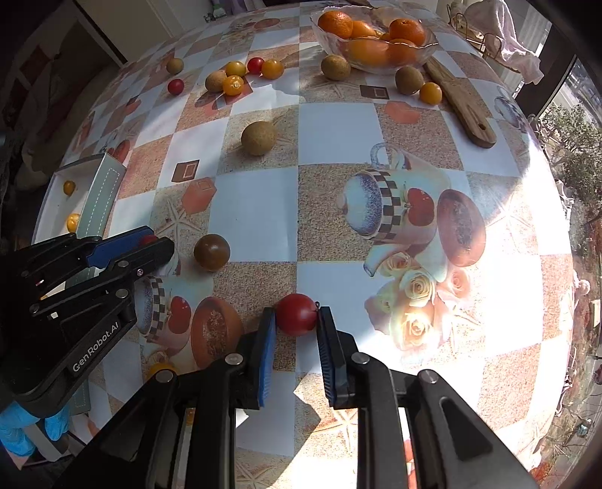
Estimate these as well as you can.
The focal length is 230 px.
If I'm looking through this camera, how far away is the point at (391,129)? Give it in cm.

I'd say 14.7 cm.

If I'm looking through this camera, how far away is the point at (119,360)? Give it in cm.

I'd say 14.8 cm.

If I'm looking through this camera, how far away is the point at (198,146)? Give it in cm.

I'd say 17.4 cm.

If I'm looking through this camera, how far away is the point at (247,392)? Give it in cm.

I'd say 6.4 cm.

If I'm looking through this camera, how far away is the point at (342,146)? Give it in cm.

I'd say 15.0 cm.

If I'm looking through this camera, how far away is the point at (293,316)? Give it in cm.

I'd say 11.0 cm.

